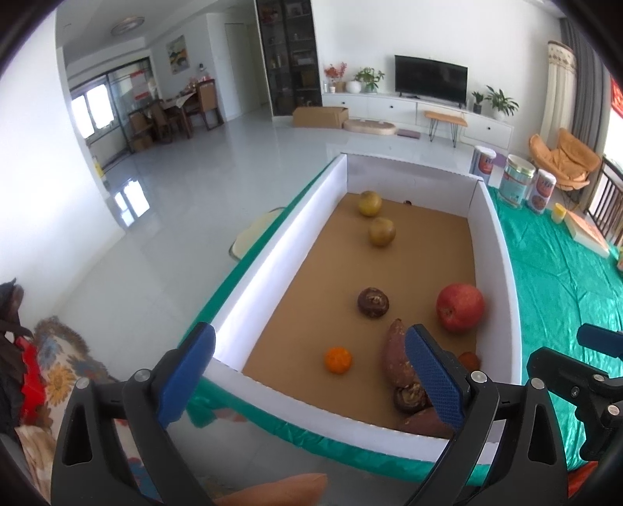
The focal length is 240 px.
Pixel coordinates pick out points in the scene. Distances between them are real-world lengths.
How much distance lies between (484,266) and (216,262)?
1.207 meters

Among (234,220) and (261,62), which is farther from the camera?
(261,62)

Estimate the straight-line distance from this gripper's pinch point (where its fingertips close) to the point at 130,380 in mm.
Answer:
95

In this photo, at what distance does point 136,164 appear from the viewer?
9.329ft

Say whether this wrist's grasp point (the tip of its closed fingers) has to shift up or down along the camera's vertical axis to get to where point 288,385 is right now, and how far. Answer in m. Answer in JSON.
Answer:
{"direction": "down", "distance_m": 0.114}

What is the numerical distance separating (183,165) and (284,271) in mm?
2677

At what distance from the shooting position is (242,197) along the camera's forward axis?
1.655 metres

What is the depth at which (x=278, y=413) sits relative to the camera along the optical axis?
0.491ft

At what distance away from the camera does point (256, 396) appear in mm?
161

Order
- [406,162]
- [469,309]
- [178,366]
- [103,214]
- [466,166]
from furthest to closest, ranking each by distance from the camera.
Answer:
[466,166] > [103,214] > [406,162] > [469,309] > [178,366]

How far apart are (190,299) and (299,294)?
93.4 centimetres

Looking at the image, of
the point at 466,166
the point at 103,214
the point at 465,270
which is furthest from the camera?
the point at 466,166

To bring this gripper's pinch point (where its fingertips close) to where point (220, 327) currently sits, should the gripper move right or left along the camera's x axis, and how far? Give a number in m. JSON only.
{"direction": "left", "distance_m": 0.082}

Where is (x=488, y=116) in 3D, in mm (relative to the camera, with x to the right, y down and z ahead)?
(2046, -1615, 1794)

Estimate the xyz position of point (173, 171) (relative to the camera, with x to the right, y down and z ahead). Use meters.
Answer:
(-1.516, -0.968, 2.268)

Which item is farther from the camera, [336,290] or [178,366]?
[336,290]

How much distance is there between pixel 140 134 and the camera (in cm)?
331.9

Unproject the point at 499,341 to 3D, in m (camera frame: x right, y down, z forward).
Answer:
(0.207, 0.091, 0.187)

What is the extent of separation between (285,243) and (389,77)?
2933 millimetres

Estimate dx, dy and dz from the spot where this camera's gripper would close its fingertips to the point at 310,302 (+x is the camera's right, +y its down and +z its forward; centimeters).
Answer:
(0.3, 2.7, 20.1)

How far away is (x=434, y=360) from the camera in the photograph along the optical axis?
7.5cm

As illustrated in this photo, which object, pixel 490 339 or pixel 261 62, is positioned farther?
pixel 261 62

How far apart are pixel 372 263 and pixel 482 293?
181 millimetres

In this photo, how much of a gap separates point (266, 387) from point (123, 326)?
1.261 m

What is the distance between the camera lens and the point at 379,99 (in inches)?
88.53

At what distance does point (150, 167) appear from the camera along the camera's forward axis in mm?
2555

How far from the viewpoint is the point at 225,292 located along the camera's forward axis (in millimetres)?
351
